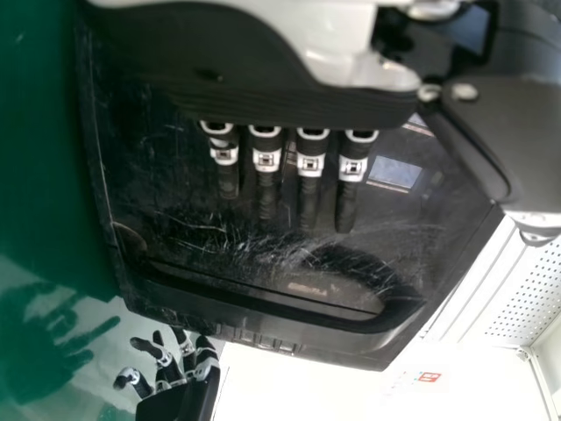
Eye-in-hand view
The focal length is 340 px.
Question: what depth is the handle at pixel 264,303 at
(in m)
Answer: Roughly 0.218 metres from the viewpoint.

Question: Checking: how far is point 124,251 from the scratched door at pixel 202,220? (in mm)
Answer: It's about 74 millimetres.

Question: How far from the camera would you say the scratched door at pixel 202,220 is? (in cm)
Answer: Roughly 19.6 centimetres.

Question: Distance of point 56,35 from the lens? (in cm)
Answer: It's 14.0 centimetres away.

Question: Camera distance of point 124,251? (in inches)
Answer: It's about 8.7 inches away.

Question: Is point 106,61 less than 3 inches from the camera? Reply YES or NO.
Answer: NO.

